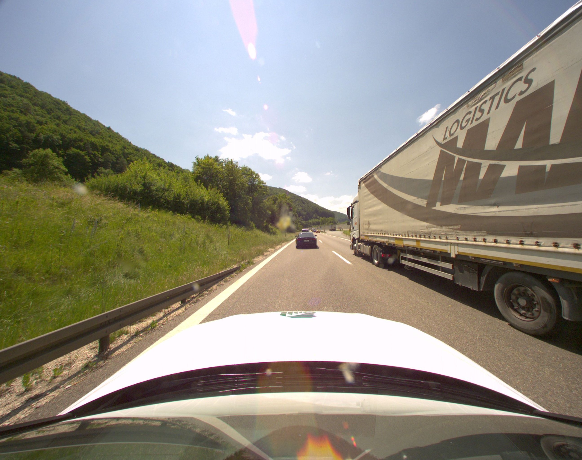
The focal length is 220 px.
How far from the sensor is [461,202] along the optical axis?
166 inches

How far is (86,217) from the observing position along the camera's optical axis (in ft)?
28.5

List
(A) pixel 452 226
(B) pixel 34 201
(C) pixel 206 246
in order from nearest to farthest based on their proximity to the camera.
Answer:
1. (A) pixel 452 226
2. (B) pixel 34 201
3. (C) pixel 206 246

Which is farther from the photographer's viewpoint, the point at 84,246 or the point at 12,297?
the point at 84,246

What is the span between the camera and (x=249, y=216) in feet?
126

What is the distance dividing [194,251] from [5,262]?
7510 millimetres

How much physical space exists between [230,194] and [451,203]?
3300cm

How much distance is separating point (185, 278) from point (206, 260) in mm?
3663

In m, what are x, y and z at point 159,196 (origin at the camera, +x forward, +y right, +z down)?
(22.07, -13.76, -3.25)

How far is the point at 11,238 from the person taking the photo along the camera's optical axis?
5897 mm

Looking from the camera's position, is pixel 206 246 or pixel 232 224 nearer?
pixel 206 246

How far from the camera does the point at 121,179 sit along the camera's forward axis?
66.2 ft

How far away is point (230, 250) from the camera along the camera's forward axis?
53.9 ft

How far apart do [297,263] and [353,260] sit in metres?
2.79

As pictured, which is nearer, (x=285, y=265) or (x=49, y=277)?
(x=49, y=277)

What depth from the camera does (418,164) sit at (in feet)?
18.6

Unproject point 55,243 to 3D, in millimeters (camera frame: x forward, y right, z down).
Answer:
(6683, -7342, 459)

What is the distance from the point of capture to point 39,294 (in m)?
4.55

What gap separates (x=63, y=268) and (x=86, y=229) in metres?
2.87

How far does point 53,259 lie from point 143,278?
8.18 feet

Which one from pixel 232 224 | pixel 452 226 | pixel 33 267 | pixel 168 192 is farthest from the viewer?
pixel 232 224

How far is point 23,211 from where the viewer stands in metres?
7.11

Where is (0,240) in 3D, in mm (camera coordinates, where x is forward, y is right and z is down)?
(5122, -6926, 277)
